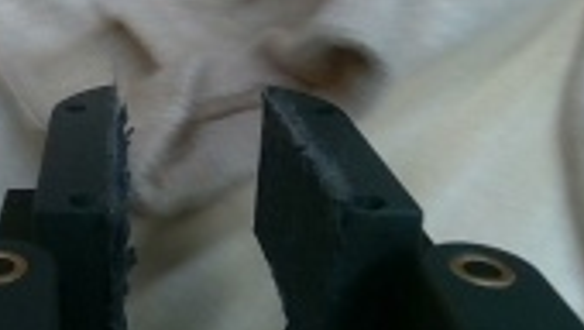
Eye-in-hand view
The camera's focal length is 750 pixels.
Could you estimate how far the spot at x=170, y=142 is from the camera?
It's 10.9 centimeters away.
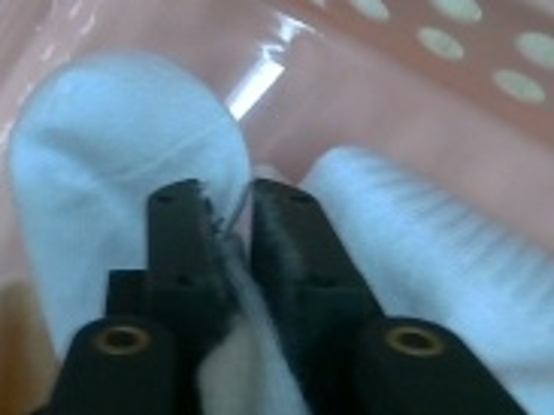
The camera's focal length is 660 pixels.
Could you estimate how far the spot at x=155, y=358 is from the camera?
It's 6.8 centimeters away.
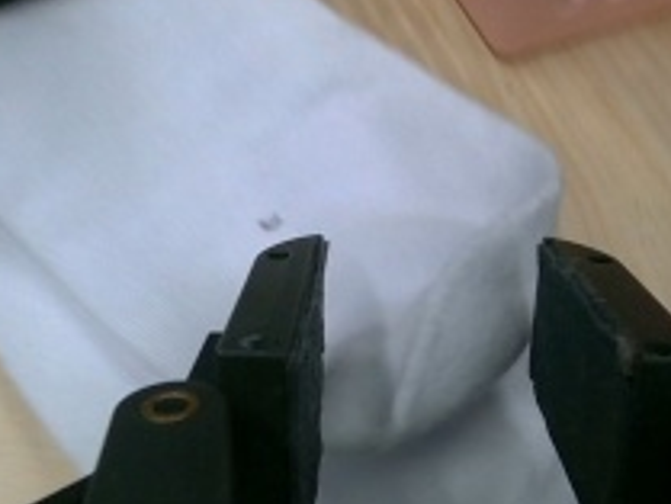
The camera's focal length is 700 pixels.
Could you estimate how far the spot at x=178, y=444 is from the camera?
It's 6.3 centimeters away.
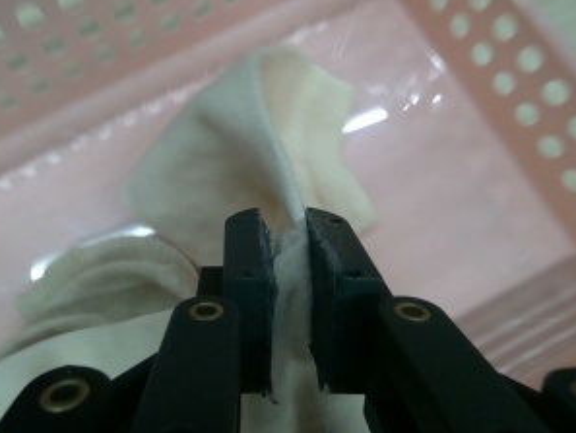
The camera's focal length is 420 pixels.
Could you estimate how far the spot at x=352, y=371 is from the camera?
It's 8.0 centimeters away.
